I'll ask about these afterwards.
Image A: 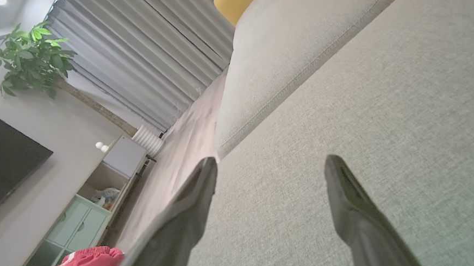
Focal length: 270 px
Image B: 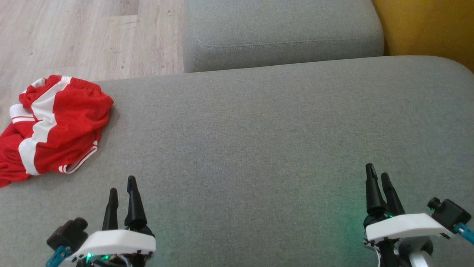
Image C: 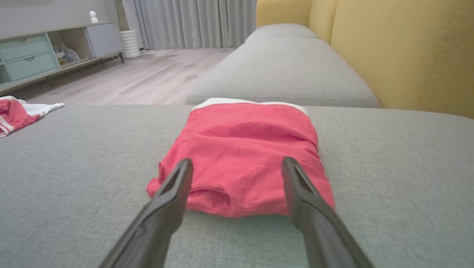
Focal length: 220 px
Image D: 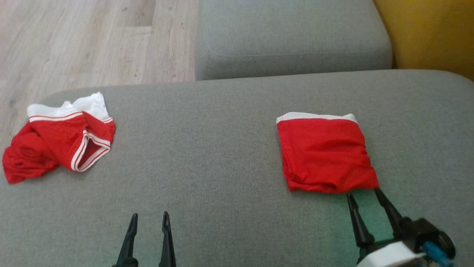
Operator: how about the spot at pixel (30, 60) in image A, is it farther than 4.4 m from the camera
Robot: no
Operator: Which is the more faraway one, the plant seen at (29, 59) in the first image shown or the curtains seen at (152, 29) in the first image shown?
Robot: the curtains
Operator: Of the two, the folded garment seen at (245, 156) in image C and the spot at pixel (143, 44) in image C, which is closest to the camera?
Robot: the folded garment seen at (245, 156) in image C
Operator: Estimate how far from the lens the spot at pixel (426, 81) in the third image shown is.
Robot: approx. 0.51 m
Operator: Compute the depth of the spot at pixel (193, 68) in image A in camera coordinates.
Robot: approx. 3.84 m
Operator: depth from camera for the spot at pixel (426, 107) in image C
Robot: approx. 0.52 m
